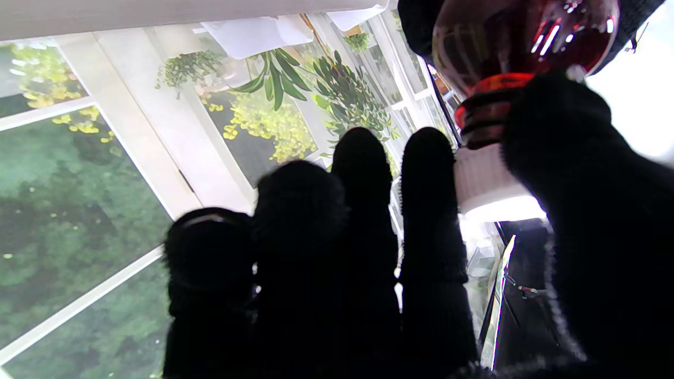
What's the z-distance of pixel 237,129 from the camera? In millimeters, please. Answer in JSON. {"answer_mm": 520}
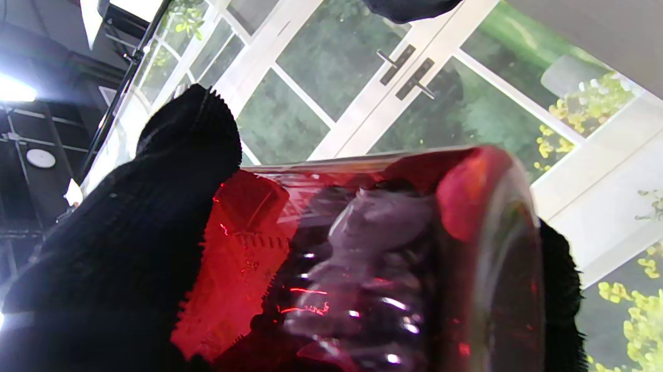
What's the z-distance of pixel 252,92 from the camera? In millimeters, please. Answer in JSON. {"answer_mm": 752}
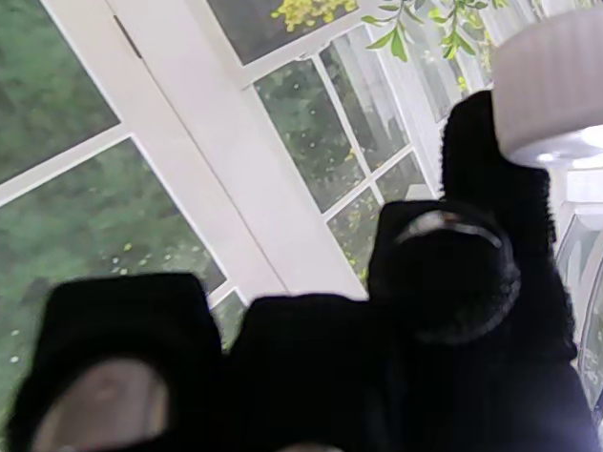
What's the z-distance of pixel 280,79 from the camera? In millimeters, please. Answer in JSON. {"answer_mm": 554}
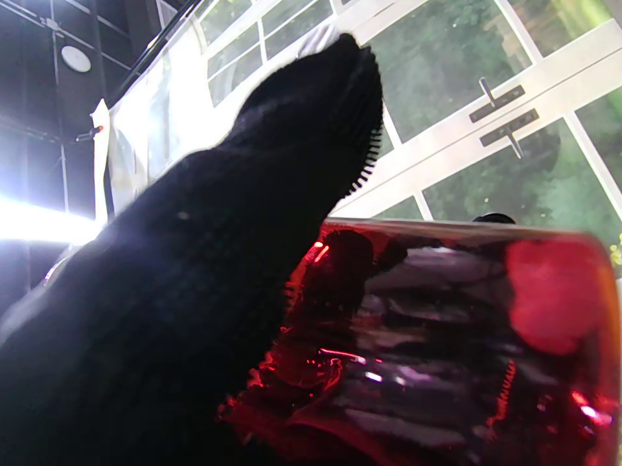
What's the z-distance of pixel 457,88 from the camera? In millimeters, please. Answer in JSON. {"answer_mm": 538}
